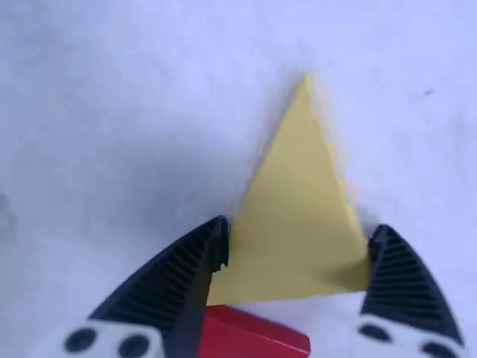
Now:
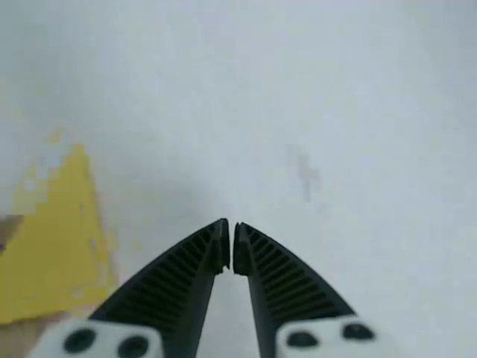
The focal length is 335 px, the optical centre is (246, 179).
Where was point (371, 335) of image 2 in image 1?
on the gripper
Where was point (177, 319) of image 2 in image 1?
on the gripper
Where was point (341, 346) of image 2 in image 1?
on the gripper
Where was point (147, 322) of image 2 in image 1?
on the gripper
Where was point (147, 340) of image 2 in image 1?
on the gripper
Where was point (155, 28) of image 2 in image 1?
out of view
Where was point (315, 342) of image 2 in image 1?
on the gripper
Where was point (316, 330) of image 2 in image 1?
on the gripper
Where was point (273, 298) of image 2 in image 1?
on the gripper
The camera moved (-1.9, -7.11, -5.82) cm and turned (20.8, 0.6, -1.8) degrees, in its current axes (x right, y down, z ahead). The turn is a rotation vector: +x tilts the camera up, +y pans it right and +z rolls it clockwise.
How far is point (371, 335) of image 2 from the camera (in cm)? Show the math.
Same point in image 1: it moves with the camera, so can't triangulate
Estimated depth ≈ 7.6 cm
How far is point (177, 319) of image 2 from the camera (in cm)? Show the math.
Same point in image 1: it moves with the camera, so can't triangulate
Estimated depth ≈ 8.2 cm
